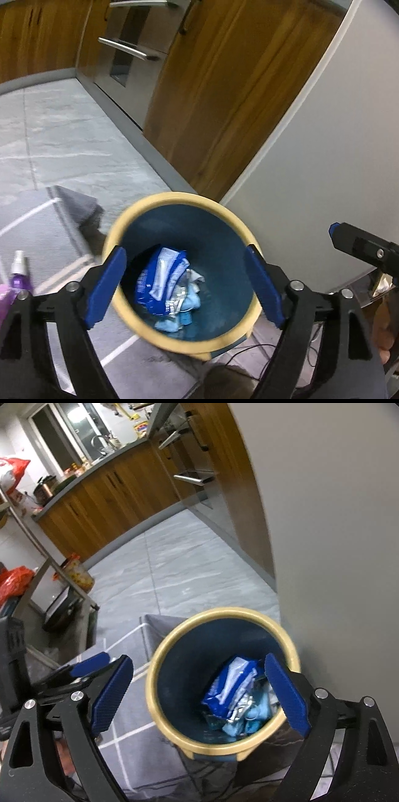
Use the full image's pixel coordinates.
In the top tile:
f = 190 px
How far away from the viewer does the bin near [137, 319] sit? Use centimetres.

17.6 cm, roughly.

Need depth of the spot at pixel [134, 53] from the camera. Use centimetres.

47.5 cm.

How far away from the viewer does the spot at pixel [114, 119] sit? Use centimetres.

79.7 cm from the camera.

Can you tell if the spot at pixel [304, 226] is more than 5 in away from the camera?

Yes

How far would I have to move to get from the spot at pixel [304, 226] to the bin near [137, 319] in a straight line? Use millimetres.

Just about 291 mm.

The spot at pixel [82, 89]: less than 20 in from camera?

No

